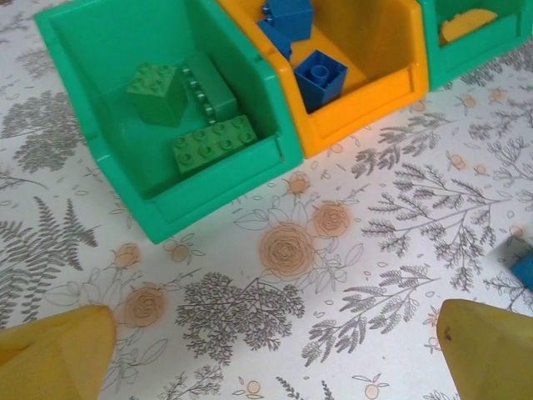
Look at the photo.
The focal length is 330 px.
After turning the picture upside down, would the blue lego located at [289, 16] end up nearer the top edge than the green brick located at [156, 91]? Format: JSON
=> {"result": "no"}
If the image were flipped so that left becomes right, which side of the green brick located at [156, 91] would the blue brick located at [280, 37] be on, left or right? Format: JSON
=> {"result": "left"}
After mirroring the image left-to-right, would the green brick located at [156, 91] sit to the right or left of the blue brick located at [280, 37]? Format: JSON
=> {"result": "right"}
